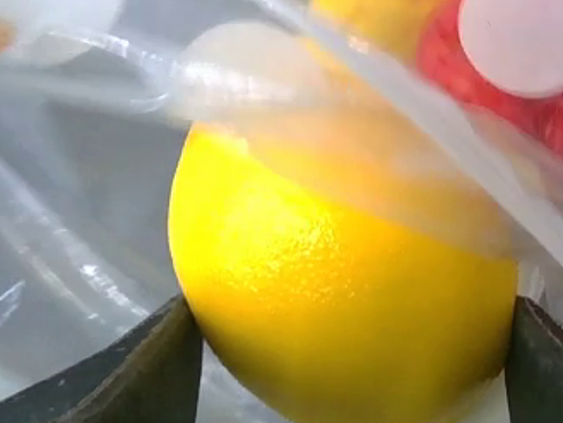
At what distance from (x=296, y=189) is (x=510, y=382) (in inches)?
2.38

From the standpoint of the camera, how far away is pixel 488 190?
0.384 ft

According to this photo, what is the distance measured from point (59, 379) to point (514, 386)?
8.3 centimetres

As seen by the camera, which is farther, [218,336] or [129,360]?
[218,336]

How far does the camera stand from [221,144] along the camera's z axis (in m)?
0.126

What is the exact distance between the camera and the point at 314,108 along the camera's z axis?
0.122m

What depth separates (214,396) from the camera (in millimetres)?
258

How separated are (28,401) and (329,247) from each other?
50mm

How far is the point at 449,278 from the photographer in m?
0.115

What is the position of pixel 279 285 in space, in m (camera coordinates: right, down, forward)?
(0.000, 0.013, 0.117)

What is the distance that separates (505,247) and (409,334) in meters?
0.024

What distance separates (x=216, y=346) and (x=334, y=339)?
0.027 m

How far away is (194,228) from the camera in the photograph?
12.7cm

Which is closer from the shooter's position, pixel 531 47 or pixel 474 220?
pixel 474 220

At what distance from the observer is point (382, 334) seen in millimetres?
115

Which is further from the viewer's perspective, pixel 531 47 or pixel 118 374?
pixel 531 47

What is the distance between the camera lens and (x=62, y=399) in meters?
0.093

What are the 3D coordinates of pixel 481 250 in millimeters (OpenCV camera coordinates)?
(36, 7, 117)

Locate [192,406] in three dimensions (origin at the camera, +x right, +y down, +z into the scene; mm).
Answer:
(-16, 37, 130)

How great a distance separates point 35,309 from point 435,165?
0.776 feet

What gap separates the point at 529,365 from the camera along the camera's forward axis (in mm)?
116
